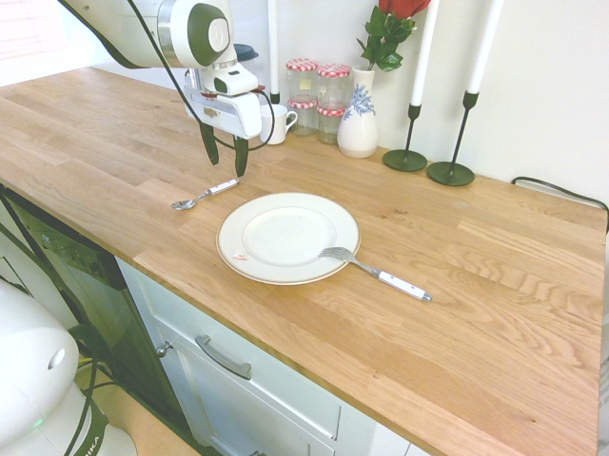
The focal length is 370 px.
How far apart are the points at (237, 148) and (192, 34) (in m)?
0.23
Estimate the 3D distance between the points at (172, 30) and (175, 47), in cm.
2.2
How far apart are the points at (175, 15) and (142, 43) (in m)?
0.07
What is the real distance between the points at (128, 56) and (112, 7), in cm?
6.7
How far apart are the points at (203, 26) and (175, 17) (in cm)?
3.8
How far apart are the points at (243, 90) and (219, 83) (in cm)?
4.1
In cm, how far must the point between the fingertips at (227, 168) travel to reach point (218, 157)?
4.2
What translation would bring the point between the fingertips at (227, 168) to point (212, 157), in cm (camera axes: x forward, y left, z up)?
0.8, 3.4, 2.6
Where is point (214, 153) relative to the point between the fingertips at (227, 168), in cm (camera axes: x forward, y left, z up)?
0.7, 3.0, 3.4
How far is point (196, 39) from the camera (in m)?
0.53
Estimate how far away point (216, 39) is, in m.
0.56
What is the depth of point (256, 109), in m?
0.67
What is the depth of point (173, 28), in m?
0.52
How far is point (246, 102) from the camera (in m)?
0.65
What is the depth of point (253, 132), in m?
0.68
